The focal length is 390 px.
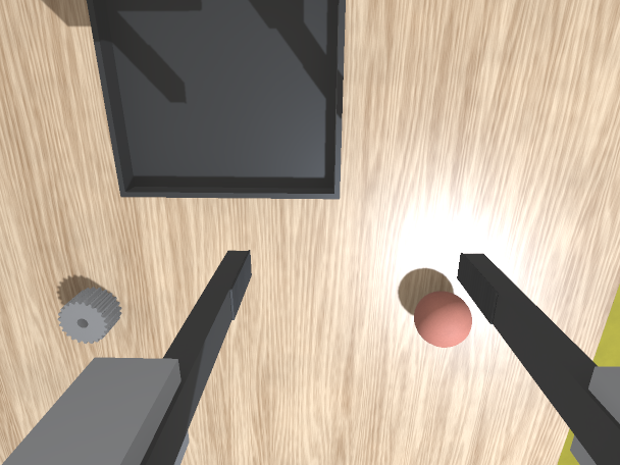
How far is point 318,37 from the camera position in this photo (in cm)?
23.7

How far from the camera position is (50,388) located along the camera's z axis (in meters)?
0.34

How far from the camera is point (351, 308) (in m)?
0.30

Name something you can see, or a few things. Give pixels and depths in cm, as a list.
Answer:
- gear (90,315): 28.6 cm
- tray (222,92): 24.9 cm
- ball (443,319): 26.3 cm

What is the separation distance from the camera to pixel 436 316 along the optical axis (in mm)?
265

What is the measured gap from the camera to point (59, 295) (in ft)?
1.01

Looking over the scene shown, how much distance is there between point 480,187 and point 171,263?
0.23 m

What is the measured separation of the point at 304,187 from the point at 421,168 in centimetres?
8.0

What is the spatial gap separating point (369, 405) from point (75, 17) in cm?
35.2

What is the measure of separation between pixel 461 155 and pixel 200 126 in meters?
0.17

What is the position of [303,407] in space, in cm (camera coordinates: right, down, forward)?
(-0.6, 15.2, 33.9)

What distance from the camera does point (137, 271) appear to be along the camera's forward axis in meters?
0.30

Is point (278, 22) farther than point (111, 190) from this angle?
No

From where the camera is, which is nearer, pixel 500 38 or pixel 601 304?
pixel 500 38

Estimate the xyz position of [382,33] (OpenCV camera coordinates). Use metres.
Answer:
(0.044, -0.120, 0.238)

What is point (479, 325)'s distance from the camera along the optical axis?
0.31 metres

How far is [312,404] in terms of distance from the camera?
1.108 ft
